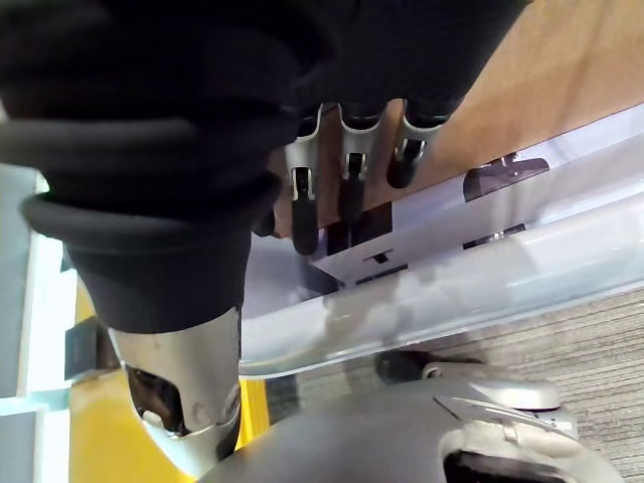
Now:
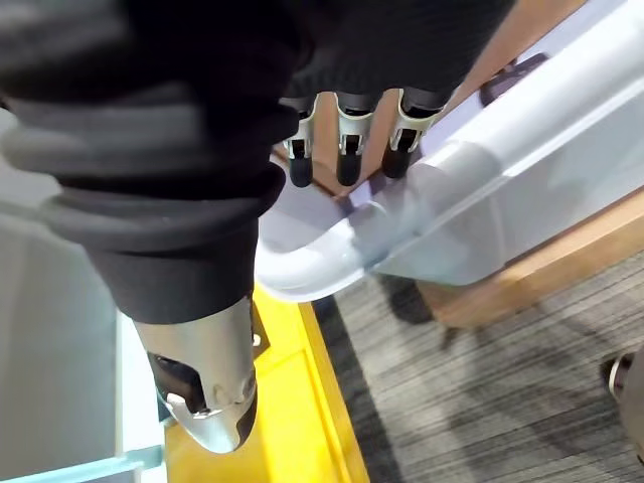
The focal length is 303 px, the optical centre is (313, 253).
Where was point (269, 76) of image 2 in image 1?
on the gripper
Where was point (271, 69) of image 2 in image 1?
on the gripper
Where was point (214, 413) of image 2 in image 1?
on the gripper
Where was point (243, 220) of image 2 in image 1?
on the gripper
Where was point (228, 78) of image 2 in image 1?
on the gripper
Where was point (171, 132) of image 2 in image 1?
on the gripper
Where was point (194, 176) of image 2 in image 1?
on the gripper
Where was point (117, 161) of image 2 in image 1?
on the gripper
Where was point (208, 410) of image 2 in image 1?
on the gripper
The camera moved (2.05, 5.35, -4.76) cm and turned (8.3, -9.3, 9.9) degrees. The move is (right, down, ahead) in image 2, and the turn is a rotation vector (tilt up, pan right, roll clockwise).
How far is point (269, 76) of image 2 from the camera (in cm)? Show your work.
In image 1: it moves with the camera, so can't triangulate
Depth by eye: about 5.1 cm
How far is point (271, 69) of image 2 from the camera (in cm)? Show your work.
In image 1: it moves with the camera, so can't triangulate
Depth by eye: about 5.0 cm
